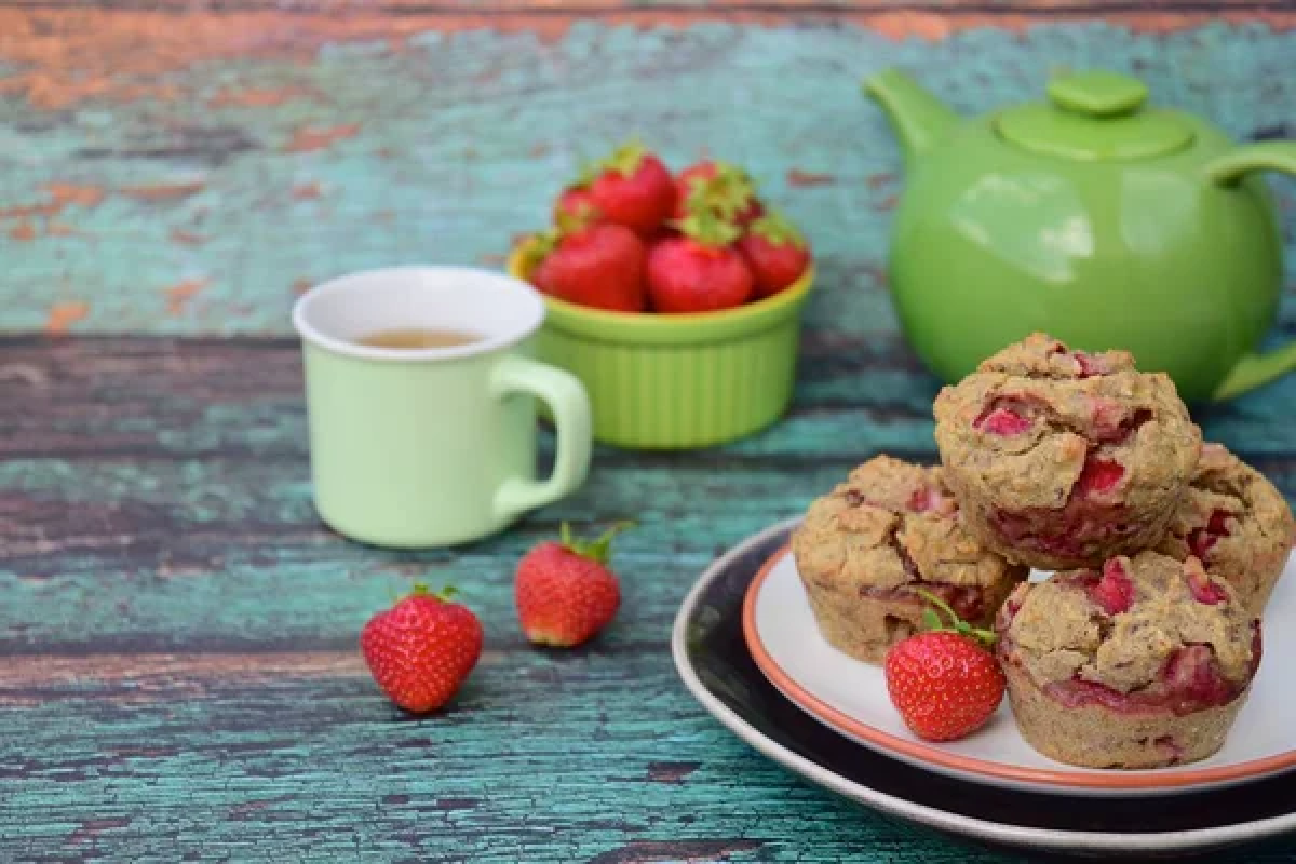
0.012 m: is the red strawberry located at <945, 677> wider than that? Reply YES or NO.
YES

I need to know which is larger in reality, the green ramekin bowl or the teapot lid.
The green ramekin bowl

In the real world, how wide is the muffin with red strawberry chunk located at <1065, 452>?
0.069 m

For a 0.2 m opening, is the green ceramic mug narrow enough? Reply YES or NO.
YES

